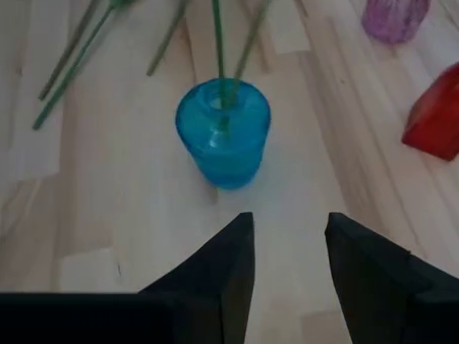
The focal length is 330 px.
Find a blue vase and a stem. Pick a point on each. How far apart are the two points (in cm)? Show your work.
Blue vase: pixel (222, 132), depth ≈ 23.3 cm
Stem: pixel (70, 74), depth ≈ 34.7 cm
Offset in the image plane ≈ 19.0 cm
Depth offset = 34.7 - 23.3 = 11.4 cm
Total distance = √(offset in the image plane² + depth offset²) = √(19.0² + 11.4²) = 22.2 cm
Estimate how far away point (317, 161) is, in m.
0.309
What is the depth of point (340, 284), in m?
0.092
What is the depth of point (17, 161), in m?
0.301
